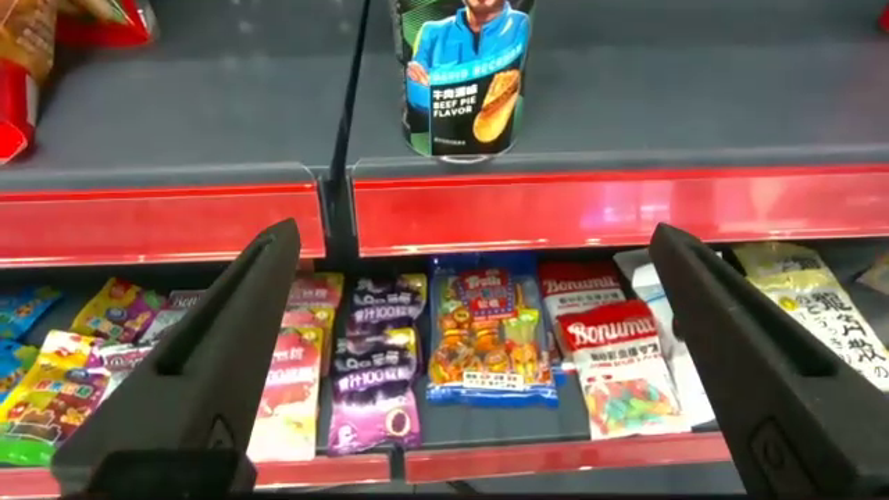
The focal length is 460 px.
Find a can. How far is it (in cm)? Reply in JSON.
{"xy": [461, 36], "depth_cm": 18.9}
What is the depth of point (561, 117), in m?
0.260
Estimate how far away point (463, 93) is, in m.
0.206
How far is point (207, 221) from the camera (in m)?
0.235
